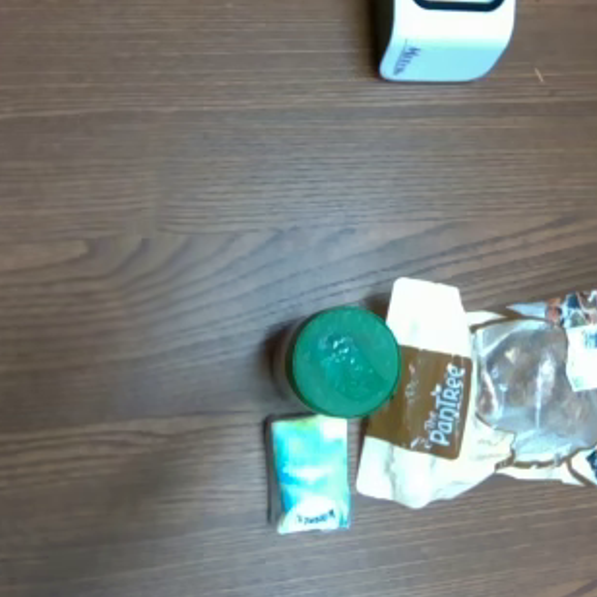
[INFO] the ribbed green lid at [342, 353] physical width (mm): 64
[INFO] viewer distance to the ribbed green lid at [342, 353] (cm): 36.9
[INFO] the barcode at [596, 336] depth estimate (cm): 48.0
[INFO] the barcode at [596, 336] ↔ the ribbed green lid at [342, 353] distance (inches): 8.9
